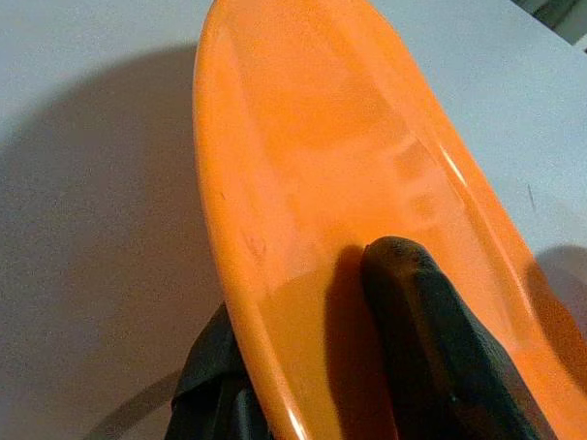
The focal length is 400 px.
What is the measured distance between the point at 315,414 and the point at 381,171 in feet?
0.323

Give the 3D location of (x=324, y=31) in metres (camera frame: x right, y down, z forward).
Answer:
(0.012, -0.072, 0.150)

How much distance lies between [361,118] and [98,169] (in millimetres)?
93

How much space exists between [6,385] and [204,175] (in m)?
0.057

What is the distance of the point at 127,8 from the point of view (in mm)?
146

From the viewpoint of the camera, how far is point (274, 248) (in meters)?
0.081

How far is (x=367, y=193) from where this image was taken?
0.427 feet

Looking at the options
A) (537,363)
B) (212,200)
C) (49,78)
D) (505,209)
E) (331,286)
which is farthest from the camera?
(505,209)

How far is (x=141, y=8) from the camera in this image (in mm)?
150

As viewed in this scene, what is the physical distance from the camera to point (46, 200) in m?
0.098

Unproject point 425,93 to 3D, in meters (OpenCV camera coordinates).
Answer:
(0.070, -0.067, 0.207)

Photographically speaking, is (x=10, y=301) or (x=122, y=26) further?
(x=122, y=26)

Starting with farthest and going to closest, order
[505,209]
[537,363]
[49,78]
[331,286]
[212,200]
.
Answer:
[505,209] → [537,363] → [49,78] → [331,286] → [212,200]

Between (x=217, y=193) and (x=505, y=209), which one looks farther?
(x=505, y=209)

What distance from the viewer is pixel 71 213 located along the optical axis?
99 mm

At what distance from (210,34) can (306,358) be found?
0.069 metres

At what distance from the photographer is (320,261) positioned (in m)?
0.091

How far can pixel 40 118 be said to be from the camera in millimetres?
109

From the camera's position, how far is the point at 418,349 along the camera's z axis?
0.064 m

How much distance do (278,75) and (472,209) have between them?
128 mm

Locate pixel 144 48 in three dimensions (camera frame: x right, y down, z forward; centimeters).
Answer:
(-5.3, -6.1, 14.0)

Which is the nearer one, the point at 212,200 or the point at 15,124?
the point at 212,200
